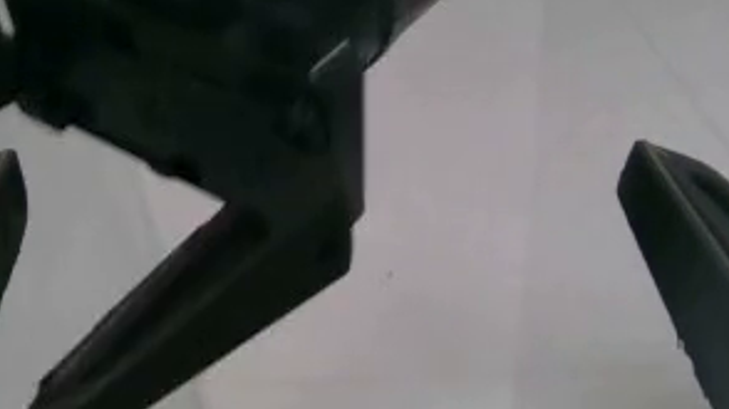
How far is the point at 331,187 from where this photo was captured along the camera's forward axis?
173 millimetres

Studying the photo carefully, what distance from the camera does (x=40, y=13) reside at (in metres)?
0.186

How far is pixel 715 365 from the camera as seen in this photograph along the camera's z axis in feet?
0.353

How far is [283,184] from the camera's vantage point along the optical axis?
0.173 m

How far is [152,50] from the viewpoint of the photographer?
0.175 meters

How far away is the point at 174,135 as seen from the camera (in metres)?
0.183

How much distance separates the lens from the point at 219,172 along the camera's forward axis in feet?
0.593

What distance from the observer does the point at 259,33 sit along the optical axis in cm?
16.4

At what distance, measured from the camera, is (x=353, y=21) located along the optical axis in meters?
0.177
